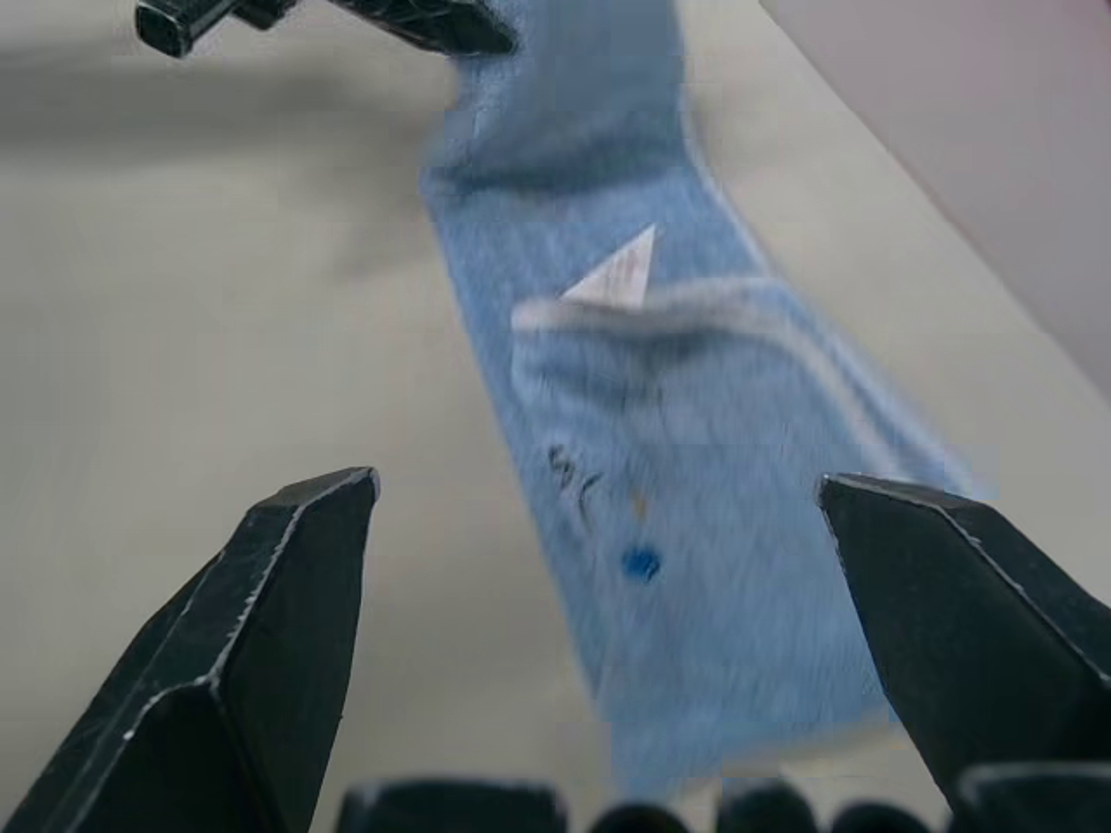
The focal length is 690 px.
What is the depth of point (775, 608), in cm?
20.4
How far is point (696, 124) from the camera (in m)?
0.30
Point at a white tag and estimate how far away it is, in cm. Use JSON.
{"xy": [618, 275], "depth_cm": 25.5}
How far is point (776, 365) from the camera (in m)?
0.24
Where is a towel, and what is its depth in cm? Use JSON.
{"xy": [695, 432], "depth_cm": 22.8}
